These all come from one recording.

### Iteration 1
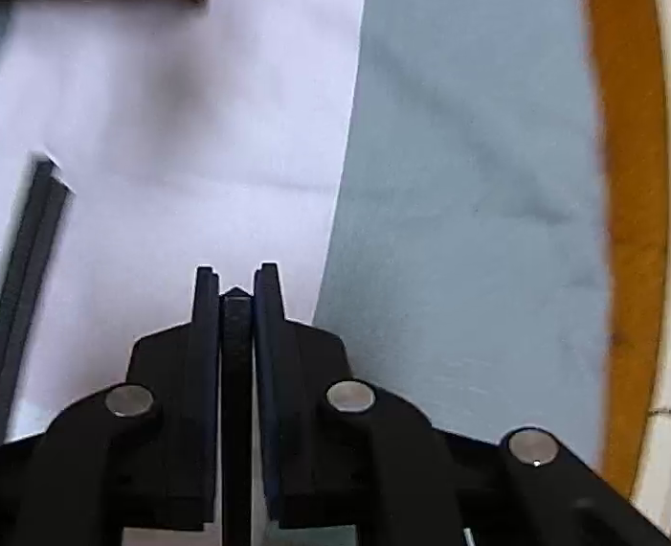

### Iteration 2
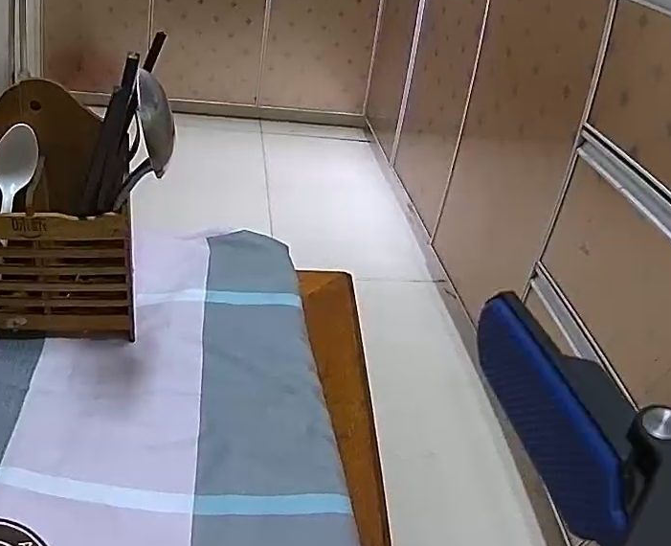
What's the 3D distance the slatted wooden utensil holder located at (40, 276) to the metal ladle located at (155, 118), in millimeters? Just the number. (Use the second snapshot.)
175
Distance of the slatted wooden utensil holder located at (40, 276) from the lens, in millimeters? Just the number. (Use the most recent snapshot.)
403
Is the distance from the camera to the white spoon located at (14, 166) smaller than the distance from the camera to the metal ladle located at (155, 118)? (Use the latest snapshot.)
no
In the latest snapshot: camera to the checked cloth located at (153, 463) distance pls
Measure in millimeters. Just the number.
371
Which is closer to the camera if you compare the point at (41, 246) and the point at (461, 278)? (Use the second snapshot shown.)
point at (41, 246)
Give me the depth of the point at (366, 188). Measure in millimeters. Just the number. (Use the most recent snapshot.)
1685
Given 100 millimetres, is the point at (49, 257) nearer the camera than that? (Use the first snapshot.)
no
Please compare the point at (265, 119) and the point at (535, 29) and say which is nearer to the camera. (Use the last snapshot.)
point at (535, 29)
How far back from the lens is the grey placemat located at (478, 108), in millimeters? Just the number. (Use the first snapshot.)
181
